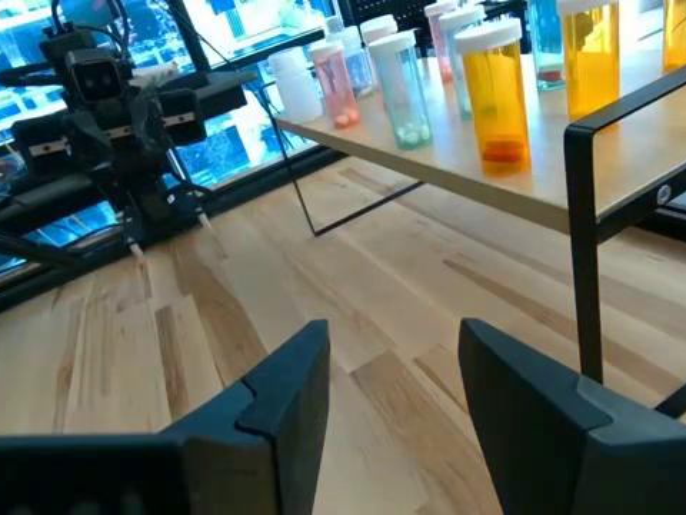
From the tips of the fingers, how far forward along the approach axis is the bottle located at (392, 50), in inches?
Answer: about 7.2 in
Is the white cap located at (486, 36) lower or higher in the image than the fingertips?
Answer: higher
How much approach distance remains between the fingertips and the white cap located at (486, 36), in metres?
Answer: about 0.109 m
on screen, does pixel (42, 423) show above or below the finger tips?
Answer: below
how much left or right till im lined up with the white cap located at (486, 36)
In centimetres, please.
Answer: right: 4.1 cm
